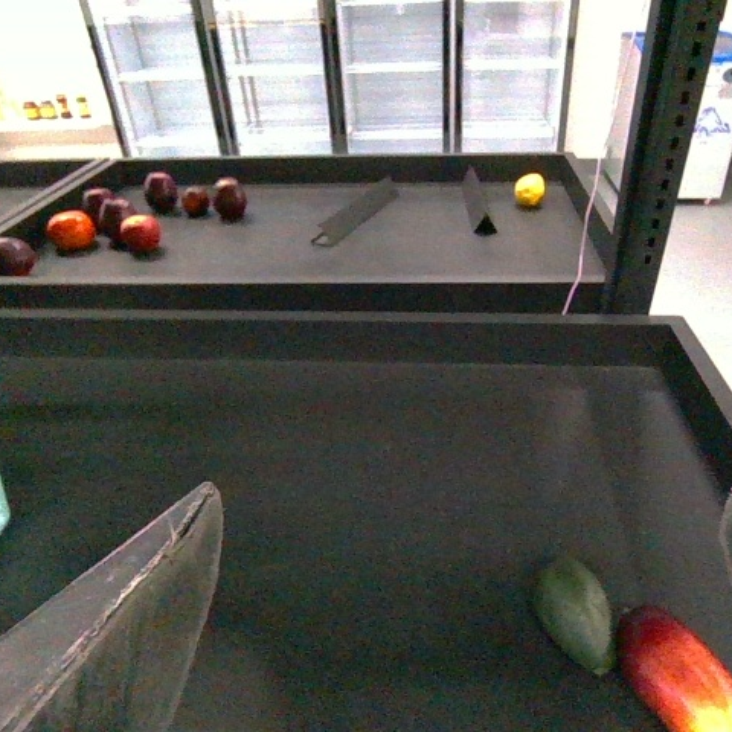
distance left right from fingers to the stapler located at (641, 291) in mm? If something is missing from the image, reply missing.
missing
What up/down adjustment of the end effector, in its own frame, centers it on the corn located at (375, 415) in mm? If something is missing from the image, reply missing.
missing
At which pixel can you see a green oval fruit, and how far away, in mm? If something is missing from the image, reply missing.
(577, 613), 480 mm
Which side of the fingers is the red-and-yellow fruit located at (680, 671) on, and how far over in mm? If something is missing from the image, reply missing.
right: 178 mm
